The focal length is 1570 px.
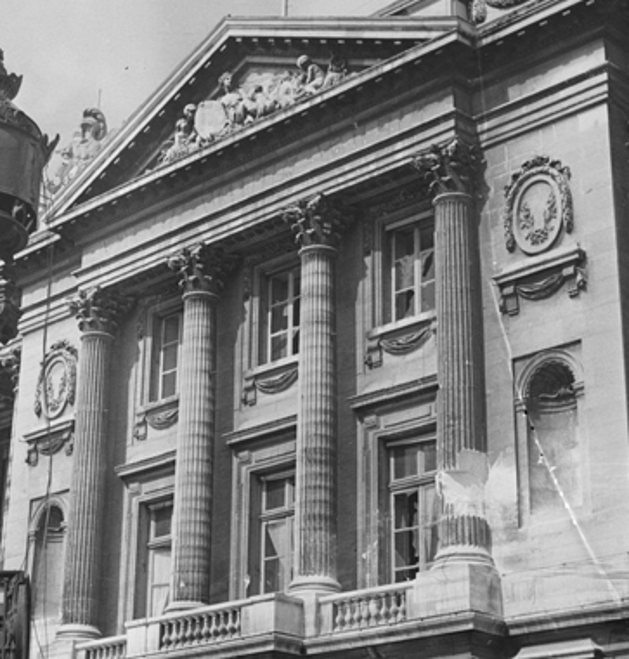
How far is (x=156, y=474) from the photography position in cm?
2835

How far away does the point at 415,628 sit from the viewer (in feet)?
73.3

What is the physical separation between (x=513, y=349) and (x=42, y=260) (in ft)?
35.4

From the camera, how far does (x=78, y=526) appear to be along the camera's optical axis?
28344 mm

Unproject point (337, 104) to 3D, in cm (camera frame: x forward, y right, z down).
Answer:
(2624, 38, -377)

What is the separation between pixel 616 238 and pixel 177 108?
9.11 metres

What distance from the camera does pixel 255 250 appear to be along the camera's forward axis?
2797 cm

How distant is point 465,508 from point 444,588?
139 cm

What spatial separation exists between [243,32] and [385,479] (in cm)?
818

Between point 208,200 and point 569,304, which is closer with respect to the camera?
point 569,304

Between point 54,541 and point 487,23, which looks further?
point 54,541

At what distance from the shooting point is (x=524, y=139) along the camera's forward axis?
2466 centimetres

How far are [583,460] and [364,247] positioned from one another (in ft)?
19.6

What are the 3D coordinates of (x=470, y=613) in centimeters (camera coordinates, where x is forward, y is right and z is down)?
(2185, 217, 394)

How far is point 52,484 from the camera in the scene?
3002cm

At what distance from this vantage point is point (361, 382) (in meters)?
25.9

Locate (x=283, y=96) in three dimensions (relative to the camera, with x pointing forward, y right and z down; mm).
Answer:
(27174, -543, -4053)

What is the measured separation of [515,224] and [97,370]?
9.02 m

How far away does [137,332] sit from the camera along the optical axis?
29.5 meters

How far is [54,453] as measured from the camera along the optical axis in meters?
30.3
